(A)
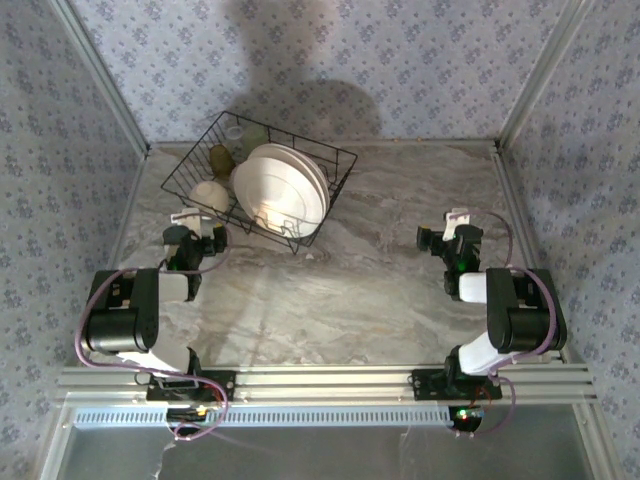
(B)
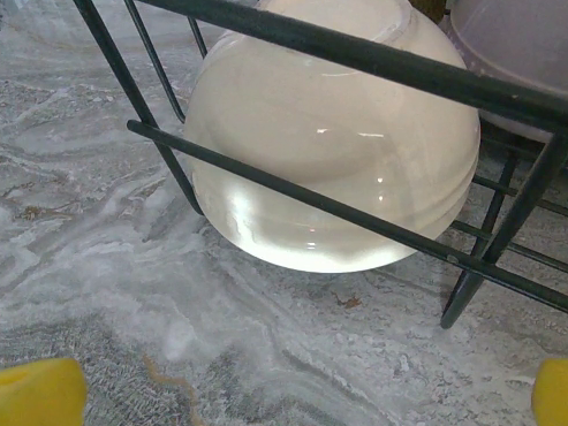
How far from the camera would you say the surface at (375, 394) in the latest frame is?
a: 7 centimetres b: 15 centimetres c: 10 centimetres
b: 15 centimetres

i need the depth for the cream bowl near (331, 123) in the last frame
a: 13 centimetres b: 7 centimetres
a: 13 centimetres

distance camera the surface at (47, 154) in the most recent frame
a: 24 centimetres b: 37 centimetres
a: 24 centimetres

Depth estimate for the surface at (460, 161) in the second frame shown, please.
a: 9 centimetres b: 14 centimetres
b: 14 centimetres

